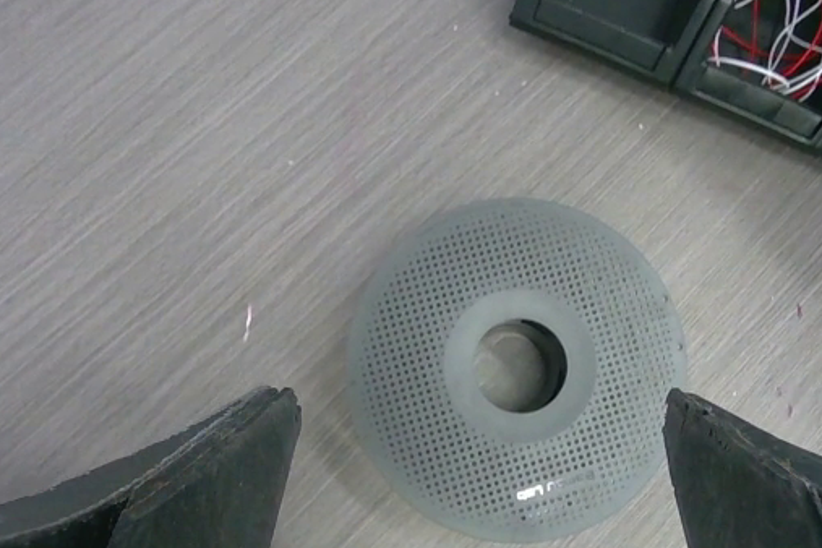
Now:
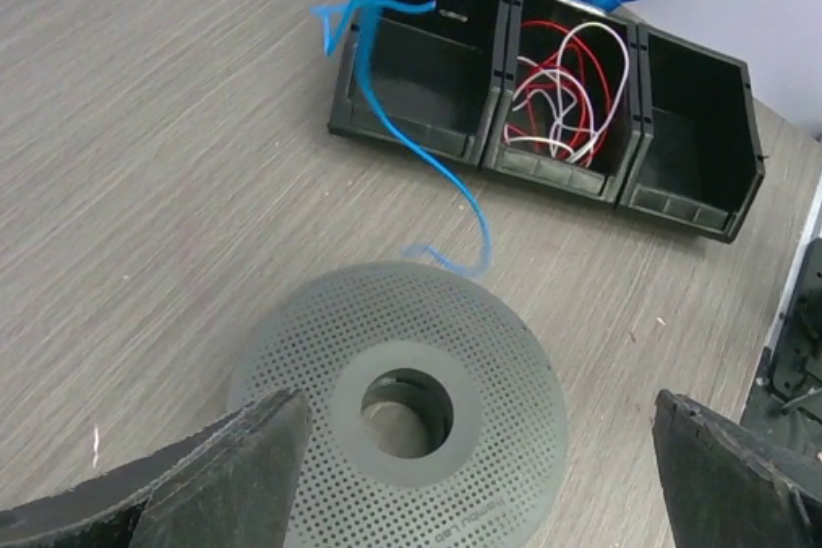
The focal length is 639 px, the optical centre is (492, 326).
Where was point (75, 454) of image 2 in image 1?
[231, 327]
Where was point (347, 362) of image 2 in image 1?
[471, 303]
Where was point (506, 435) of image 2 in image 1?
[614, 410]
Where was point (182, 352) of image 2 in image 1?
[330, 247]
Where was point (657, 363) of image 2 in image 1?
[819, 347]
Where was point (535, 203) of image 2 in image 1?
[730, 132]
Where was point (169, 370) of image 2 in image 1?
[317, 263]
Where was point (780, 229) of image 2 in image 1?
out of view
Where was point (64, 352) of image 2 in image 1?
[231, 230]
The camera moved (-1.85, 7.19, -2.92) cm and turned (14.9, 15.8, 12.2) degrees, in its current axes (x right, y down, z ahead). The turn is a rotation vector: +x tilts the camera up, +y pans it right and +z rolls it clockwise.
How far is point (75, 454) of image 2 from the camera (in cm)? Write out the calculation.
Match in image 1: (231, 327)
Lens distortion: small
With the camera's turn undone = (231, 327) rotated by (-14.9, -15.8, -12.2) degrees = (-1, 604)
Shift in y = 604 - 454 = 150 px
Pixels from centre = 604 - 326 = 278 px
Depth = (focal length * move down - pixels from centre * move ahead) / shift = (639 * 7.19 - 278 * (-2.92)) / 150 = (4594.41 - (-811.76)) / 150 = 5406.17 / 150 = 36.0 cm
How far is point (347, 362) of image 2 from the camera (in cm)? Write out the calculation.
Match in image 1: (471, 303)
Lens distortion: small
With the camera's turn undone = (471, 303) rotated by (-14.9, -15.8, -12.2) degrees = (299, 500)
Shift in y = 500 - 362 = 138 px
Pixels from centre = 500 - 326 = 174 px
Depth = (focal length * move down - pixels from centre * move ahead) / shift = (639 * 7.19 - 174 * (-2.92)) / 138 = (4594.41 - (-508.08)) / 138 = 5102.49 / 138 = 37.0 cm
